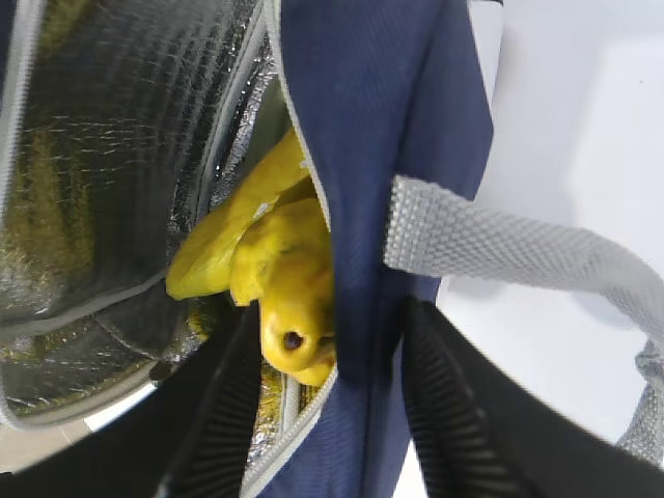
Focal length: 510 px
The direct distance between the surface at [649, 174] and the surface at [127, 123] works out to 24.7 centimeters.
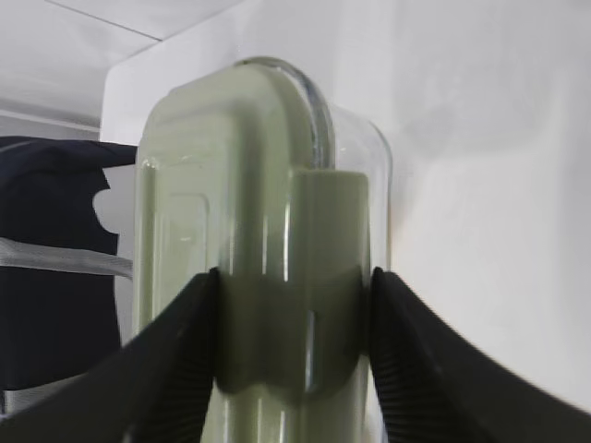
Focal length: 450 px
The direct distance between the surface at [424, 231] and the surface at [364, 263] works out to 23.0 centimeters.
